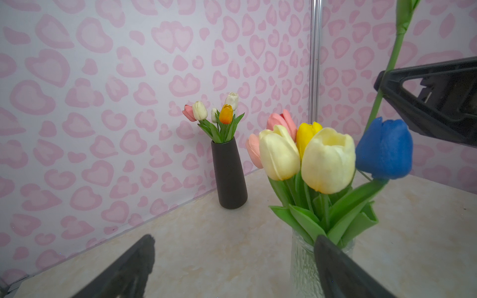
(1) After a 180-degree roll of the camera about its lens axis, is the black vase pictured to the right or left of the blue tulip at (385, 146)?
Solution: Right
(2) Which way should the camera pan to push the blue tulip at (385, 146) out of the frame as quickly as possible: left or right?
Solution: Left
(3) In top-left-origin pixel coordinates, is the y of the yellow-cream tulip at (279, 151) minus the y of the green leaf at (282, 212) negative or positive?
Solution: Negative
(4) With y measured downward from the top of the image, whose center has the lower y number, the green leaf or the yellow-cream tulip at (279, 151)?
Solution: The yellow-cream tulip
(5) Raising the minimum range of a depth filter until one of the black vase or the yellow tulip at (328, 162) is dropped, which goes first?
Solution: The yellow tulip
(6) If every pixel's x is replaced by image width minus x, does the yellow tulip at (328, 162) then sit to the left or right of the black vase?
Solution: Left
